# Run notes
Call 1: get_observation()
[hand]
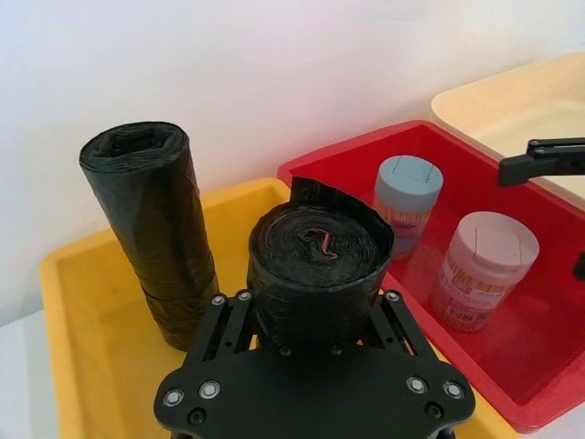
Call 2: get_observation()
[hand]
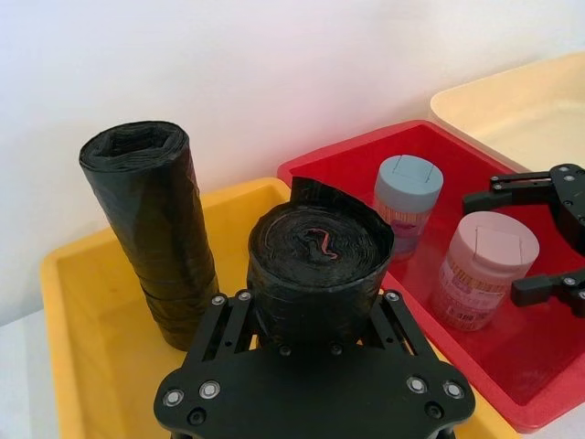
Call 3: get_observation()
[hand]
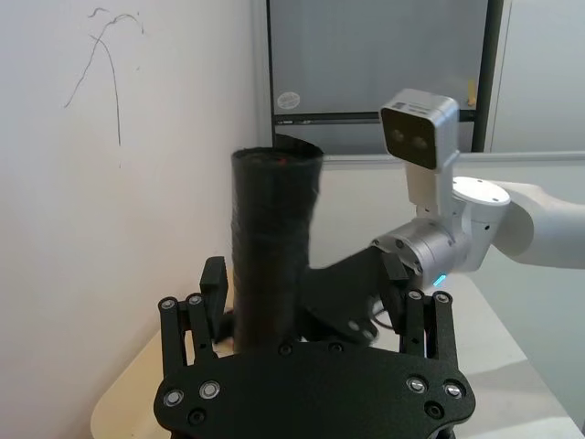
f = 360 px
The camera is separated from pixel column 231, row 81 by 82 centimetres.
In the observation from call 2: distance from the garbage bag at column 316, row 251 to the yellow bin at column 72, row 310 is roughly 19 centimetres
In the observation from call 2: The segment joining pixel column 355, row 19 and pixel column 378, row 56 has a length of 5 centimetres.
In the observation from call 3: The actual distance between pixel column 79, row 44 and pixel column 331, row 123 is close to 82 centimetres.
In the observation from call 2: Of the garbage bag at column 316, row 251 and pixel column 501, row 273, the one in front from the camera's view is the garbage bag at column 316, row 251.
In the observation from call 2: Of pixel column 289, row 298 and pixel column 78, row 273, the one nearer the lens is pixel column 289, row 298.
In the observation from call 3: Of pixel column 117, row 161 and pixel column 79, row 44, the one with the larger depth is pixel column 117, row 161.
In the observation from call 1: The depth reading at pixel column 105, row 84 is 22 centimetres.
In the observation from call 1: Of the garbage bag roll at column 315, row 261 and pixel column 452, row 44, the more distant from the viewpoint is pixel column 452, row 44.
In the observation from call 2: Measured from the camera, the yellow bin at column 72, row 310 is 23 centimetres away.
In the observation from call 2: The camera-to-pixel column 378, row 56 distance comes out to 35 centimetres.
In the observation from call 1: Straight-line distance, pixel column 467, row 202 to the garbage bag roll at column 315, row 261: 28 centimetres.
